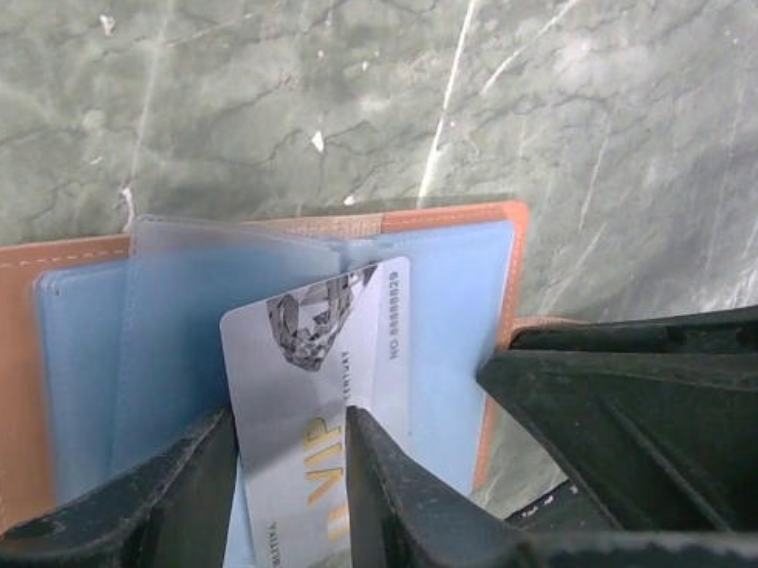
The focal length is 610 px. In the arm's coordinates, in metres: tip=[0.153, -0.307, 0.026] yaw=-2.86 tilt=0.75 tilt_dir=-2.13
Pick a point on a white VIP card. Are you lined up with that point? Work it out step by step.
White VIP card: at (320, 349)
Going straight down, the gripper lands at: (306, 416)
Gap right in the picture ≈ 0.004 m
Gap up in the picture ≈ 0.018 m
Picture right, in the arm's axes = (cos(yaw), sin(yaw)) = (cos(-2.86), sin(-2.86)) = (-0.961, -0.278)
Picture up, in the arm's axes = (-sin(yaw), cos(yaw)) = (0.278, -0.961)
Move = gap right × picture right + gap up × picture up = 0.004 × (-0.961, -0.278) + 0.018 × (0.278, -0.961) = (0.001, -0.018) m
Target = tip + move = (0.153, -0.307) + (0.001, -0.018) = (0.154, -0.325) m
Distance to move = √(0.001² + (-0.018)²) = 0.018 m
Lined up (within 0.02 m)? 0.018 < 0.02, so yes
